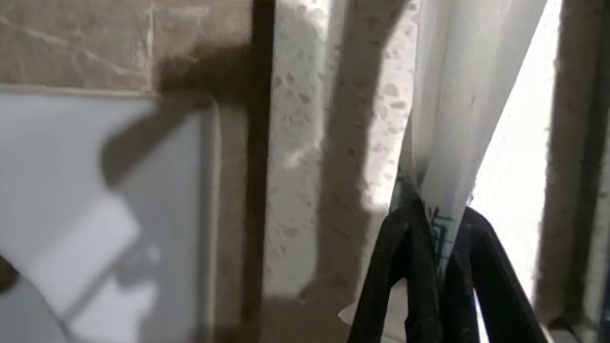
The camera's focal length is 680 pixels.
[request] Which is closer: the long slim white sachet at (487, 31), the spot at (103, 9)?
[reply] long slim white sachet at (487, 31)
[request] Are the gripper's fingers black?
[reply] Yes, they are black.
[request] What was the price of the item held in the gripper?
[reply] The price of the item cannot be determined from the photo.
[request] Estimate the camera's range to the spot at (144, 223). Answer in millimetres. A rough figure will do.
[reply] 496
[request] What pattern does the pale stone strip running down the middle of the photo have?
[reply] Speckled with grey flecks
